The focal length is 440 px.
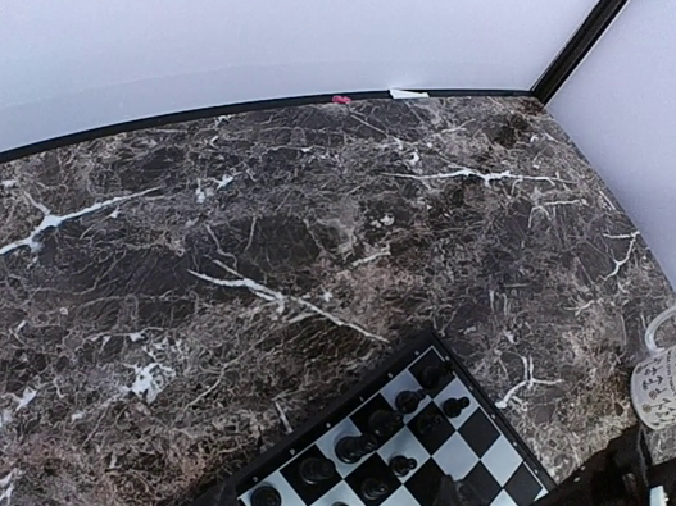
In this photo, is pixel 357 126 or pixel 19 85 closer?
pixel 19 85

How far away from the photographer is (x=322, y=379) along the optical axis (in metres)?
0.323

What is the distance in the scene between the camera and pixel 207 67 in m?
0.411

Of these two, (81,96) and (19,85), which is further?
(81,96)

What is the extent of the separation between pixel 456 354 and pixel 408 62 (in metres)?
0.392

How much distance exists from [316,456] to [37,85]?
1.287ft

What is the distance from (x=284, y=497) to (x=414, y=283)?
220 mm

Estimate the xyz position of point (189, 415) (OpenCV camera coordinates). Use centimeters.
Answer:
(-10.3, 11.2, 27.8)

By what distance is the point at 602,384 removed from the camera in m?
0.406

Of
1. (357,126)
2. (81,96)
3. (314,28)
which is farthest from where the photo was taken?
(357,126)

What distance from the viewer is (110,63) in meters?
0.346

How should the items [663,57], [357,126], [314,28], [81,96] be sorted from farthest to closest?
[663,57]
[357,126]
[314,28]
[81,96]

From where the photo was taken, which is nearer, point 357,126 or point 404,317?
point 404,317

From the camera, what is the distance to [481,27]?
1.779 feet

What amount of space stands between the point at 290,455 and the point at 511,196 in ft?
1.322

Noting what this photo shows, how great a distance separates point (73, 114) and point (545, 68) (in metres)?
0.759

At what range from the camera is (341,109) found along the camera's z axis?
1.635 ft

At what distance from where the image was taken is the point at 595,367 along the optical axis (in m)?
0.417

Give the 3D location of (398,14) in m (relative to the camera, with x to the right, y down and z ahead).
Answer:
(0.072, -0.282, 0.467)

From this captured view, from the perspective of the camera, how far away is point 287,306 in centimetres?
34.6

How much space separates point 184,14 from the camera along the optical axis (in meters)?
0.345

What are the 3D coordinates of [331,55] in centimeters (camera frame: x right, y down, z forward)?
(-0.7, -23.0, 48.0)

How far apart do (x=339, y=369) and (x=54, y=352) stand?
216mm
